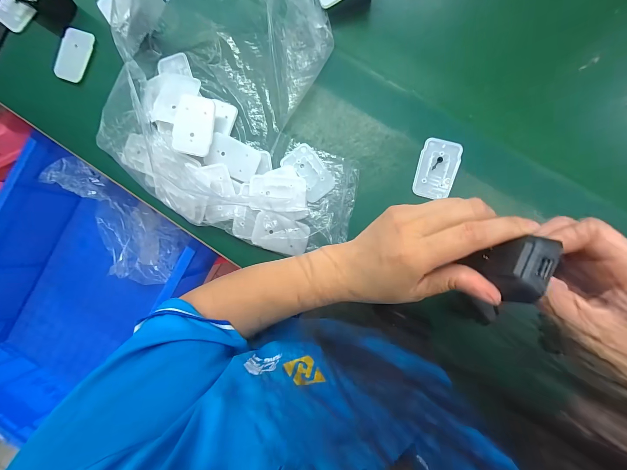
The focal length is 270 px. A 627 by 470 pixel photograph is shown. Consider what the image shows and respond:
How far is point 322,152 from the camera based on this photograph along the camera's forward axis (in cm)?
34.5

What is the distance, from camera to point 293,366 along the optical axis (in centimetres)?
20.5

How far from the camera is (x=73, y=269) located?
0.661 m

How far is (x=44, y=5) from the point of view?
35.8cm

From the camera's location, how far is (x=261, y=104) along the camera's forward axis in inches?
13.81

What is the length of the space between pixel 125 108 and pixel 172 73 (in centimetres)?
8.4

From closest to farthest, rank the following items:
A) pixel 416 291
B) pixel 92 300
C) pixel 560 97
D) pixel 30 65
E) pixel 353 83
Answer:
pixel 416 291 < pixel 353 83 < pixel 30 65 < pixel 560 97 < pixel 92 300

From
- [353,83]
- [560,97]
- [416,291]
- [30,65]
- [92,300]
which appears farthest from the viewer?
[92,300]

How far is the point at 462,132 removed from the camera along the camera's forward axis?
12.73 inches

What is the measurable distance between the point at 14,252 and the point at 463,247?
33.33 inches

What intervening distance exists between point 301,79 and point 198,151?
158mm

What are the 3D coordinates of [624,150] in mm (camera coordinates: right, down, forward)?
(576, -157, 507)

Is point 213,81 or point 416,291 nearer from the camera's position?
point 416,291

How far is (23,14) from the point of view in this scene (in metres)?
0.381

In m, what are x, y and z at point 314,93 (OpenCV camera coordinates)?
(0.002, -0.180, 0.348)

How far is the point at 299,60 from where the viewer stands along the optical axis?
34.6 centimetres

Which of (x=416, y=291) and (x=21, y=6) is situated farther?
(x=21, y=6)

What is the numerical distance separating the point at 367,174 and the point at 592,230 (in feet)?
0.693

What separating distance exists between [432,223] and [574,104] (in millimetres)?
639

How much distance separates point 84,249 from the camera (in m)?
0.640

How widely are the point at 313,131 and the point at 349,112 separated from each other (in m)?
0.050

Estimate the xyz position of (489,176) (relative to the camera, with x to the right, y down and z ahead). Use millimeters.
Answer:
(212, -70, 329)
